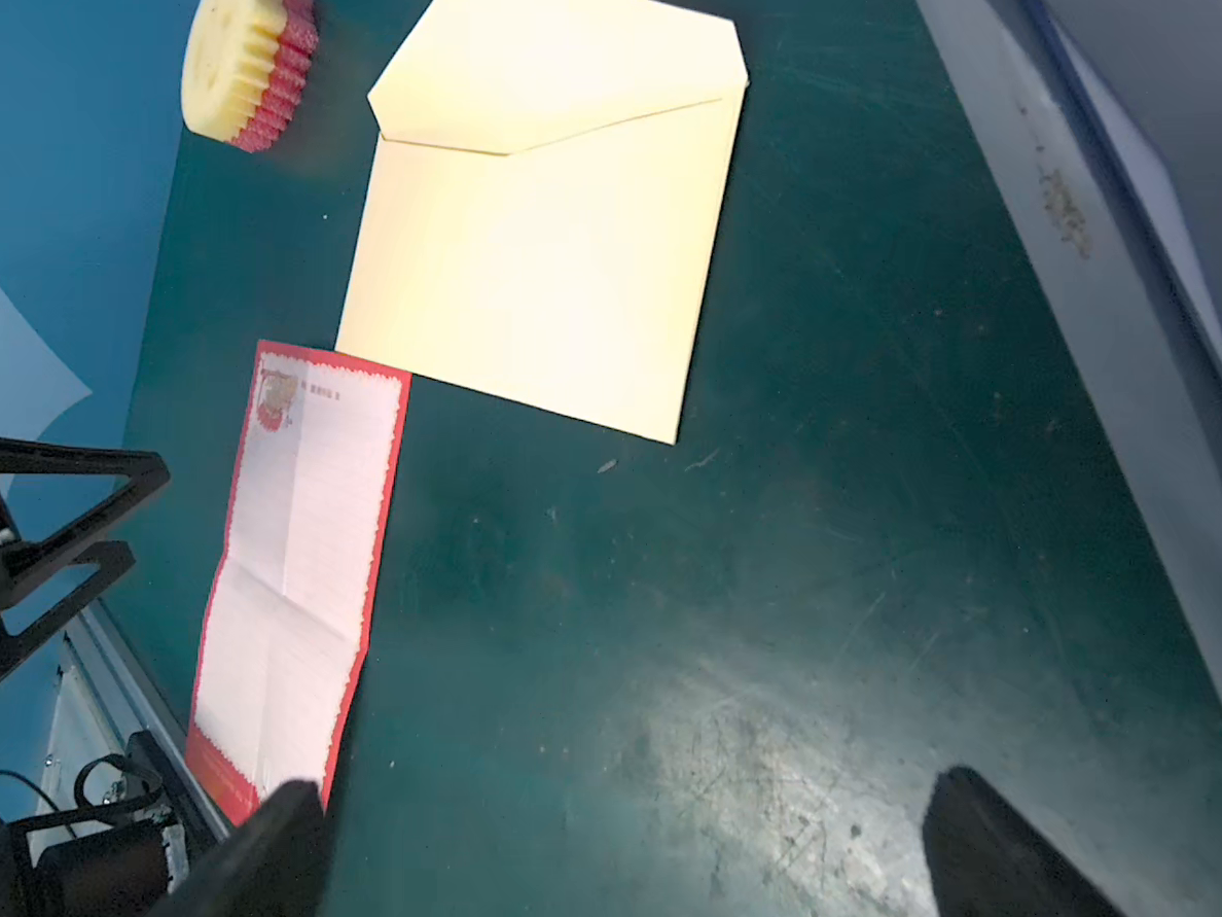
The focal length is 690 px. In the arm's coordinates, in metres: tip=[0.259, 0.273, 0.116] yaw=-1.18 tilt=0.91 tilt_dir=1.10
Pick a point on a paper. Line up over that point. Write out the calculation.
Paper: at (283, 651)
Going straight down, the gripper lands at: (874, 708)
Gap right in the image ≈ -0.309 m
Gap up in the image ≈ -0.011 m, ignoring height (the point only appears above the landing spot because of the viewpoint)
Image right, in the arm's axes = (cos(yaw), sin(yaw)) = (cos(-1.18), sin(-1.18)) = (0.381, -0.925)
Image up, in the arm's axes = (-sin(yaw), cos(yaw)) = (0.925, 0.381)
Move = gap right * image right + gap up * image up = -0.309 * (0.381, -0.925) + (-0.011) * (0.925, 0.381) = (-0.128, 0.282) m
Goal = tip + move = (0.259, 0.273) + (-0.128, 0.282) = (0.131, 0.555) m
Distance to move = sqrt((-0.128)^2 + 0.282^2) = 0.310 m
Lined up to begin with (within 0.02 m)? 0.310 >= 0.02, so no
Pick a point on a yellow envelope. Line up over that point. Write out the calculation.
Yellow envelope: at (556, 94)
Going straight down, the gripper lands at: (874, 708)
Gap right in the image ≈ -0.103 m
Gap up in the image ≈ 0.197 m
Image right, in the arm's axes = (cos(yaw), sin(yaw)) = (cos(-1.18), sin(-1.18)) = (0.381, -0.925)
Image up, in the arm's axes = (-sin(yaw), cos(yaw)) = (0.925, 0.381)
Move = gap right * image right + gap up * image up = -0.103 * (0.381, -0.925) + 0.197 * (0.925, 0.381) = (0.143, 0.170) m
Goal = tip + move = (0.259, 0.273) + (0.143, 0.170) = (0.402, 0.443) m
Distance to move = sqrt(0.143^2 + 0.170^2) = 0.222 m
Lined up to begin with (within 0.02 m)? 0.222 >= 0.02, so no
